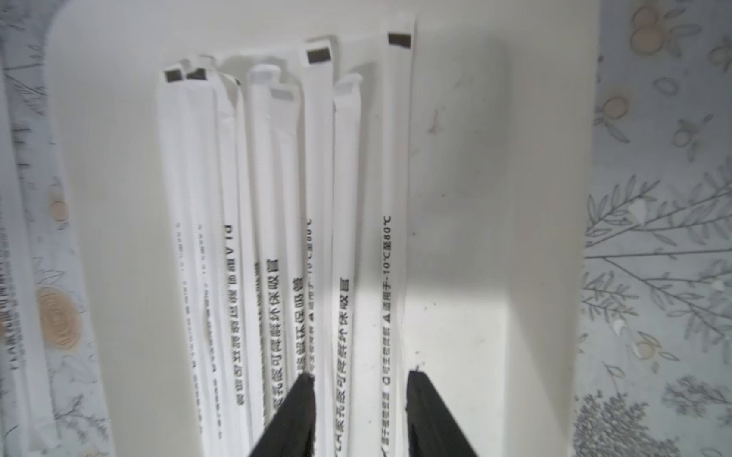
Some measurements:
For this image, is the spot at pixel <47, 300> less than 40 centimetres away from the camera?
Yes

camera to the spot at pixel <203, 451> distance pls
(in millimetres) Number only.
165

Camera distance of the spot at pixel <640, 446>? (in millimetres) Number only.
135

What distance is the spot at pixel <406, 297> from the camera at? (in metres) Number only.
0.136

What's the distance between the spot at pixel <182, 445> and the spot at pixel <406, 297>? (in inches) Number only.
5.7

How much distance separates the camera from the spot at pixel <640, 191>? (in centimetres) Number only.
11.9

